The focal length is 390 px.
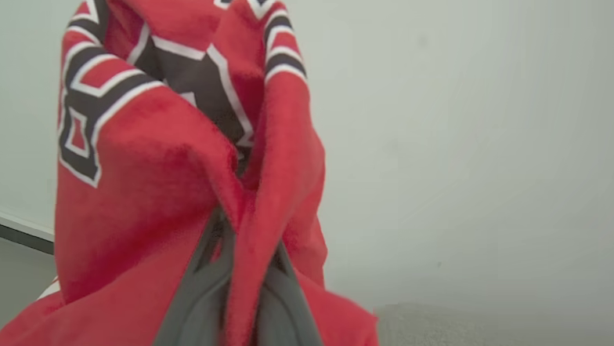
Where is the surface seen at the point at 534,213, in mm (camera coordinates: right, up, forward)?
(347, -62, 636)

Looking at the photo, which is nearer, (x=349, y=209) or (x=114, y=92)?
(x=114, y=92)

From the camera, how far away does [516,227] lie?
648mm

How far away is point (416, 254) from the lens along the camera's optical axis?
0.69 meters

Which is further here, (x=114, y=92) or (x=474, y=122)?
(x=474, y=122)

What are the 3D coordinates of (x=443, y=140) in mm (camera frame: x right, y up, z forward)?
(200, 49, 608)

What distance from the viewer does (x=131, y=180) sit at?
9.2cm

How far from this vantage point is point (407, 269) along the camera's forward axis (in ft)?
2.29

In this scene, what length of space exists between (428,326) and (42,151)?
2.432 ft

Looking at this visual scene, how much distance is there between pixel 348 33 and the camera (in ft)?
1.86

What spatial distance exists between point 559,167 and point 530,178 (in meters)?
0.04

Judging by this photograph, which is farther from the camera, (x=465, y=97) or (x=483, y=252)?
(x=483, y=252)

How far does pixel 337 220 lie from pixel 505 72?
32.8cm

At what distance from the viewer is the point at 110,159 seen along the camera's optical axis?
90 mm

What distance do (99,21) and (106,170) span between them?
0.143ft

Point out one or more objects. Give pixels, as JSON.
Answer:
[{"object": "red clothing", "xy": [138, 191]}]

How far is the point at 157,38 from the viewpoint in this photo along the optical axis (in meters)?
0.10

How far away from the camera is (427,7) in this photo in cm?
54.6
